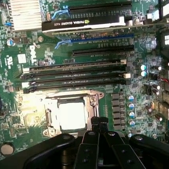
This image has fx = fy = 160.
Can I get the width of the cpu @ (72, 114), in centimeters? 4.0 centimeters
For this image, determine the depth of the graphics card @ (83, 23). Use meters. 0.162 meters
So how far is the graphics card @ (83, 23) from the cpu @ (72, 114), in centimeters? 14.1 centimeters
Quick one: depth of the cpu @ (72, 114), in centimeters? 24.1 centimeters
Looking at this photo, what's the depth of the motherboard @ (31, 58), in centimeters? 23.8 centimeters
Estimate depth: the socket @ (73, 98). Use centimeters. 24.2 centimeters
